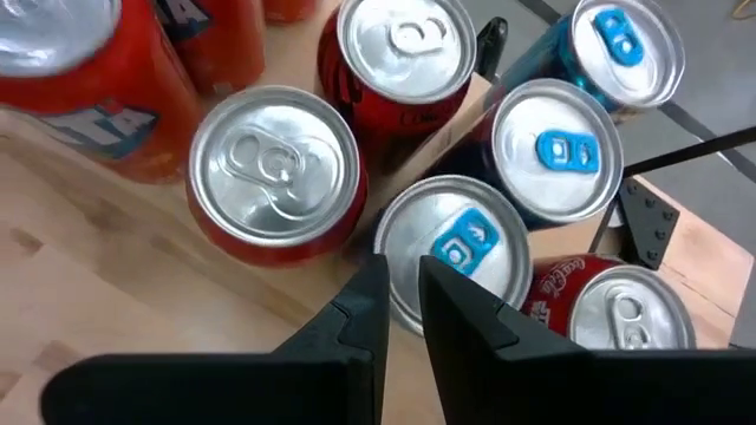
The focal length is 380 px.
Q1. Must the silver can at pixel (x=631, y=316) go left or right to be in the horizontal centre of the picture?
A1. left

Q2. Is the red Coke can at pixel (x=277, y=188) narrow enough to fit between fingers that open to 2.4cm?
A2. nope

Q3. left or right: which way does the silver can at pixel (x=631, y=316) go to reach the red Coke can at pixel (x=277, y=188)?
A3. left

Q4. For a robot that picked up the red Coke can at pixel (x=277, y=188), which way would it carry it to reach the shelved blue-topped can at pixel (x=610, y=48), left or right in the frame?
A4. right

